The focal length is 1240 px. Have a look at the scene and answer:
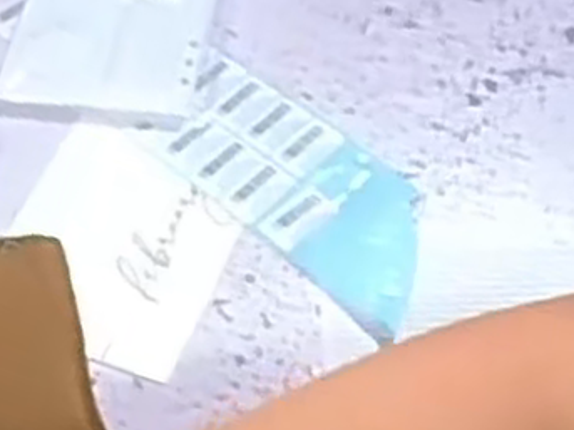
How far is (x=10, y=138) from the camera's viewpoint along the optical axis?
0.909 meters

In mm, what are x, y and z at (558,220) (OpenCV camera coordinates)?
(186, 3, 856)

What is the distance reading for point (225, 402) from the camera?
770mm

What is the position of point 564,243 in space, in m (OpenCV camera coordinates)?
(0.189, 0.019, 0.849)

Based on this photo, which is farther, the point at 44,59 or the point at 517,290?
the point at 44,59

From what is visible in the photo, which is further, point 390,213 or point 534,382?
point 390,213

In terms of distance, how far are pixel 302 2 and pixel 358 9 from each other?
0.051m

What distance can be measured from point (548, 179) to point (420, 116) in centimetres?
10.6

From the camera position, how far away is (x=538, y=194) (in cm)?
86.6

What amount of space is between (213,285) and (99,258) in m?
0.087

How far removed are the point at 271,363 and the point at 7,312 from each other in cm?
38.5

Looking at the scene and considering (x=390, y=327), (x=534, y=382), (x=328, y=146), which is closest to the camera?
(x=534, y=382)

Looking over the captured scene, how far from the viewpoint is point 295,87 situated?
931 mm

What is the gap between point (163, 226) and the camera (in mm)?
864

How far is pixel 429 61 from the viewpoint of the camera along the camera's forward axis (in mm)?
948

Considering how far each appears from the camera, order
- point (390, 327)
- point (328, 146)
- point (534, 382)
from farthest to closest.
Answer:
point (328, 146) → point (390, 327) → point (534, 382)

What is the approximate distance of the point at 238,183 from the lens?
34.50 inches

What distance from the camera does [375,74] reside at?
3.087 ft

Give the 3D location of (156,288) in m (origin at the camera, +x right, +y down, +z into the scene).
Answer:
(-0.087, 0.049, 0.826)

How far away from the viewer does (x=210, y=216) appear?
866 mm

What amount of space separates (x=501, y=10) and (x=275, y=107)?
0.682 feet

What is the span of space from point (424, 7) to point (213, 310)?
1.040 ft
